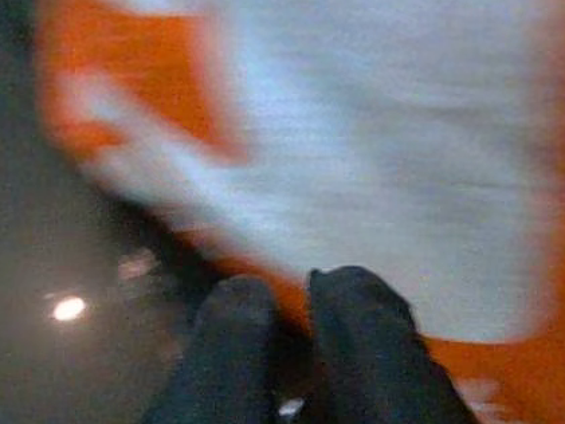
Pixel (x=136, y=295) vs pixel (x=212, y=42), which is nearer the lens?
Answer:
pixel (x=212, y=42)
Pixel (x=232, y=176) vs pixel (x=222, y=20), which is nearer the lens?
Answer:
pixel (x=222, y=20)
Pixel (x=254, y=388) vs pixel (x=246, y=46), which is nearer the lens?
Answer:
pixel (x=254, y=388)
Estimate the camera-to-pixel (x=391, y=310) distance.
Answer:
8.0 centimeters
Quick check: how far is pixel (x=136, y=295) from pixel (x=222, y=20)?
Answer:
11.2 centimeters
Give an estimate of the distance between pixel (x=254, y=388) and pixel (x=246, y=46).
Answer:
8.7 centimeters
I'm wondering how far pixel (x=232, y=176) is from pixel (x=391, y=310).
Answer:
8.7 centimeters
